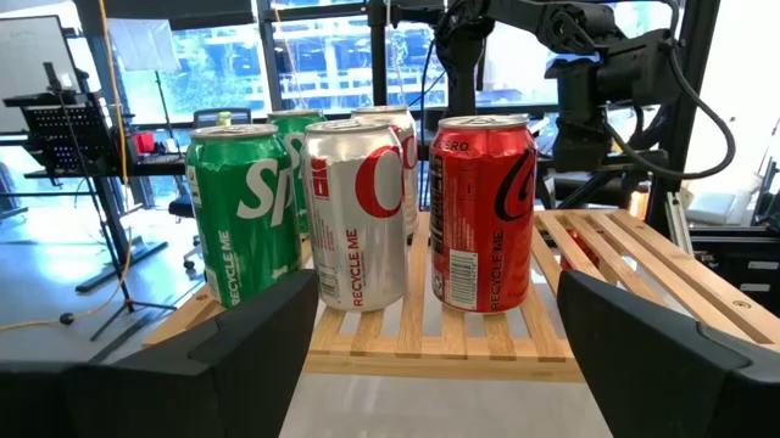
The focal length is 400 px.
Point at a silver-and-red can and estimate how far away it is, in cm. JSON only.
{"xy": [350, 152], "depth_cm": 22.7}
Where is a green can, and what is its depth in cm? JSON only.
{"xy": [239, 163], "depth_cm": 23.2}
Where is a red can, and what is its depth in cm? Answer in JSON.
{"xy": [483, 152], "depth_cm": 21.7}
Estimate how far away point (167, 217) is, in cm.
337.3
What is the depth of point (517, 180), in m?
0.22
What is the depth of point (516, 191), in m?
0.23
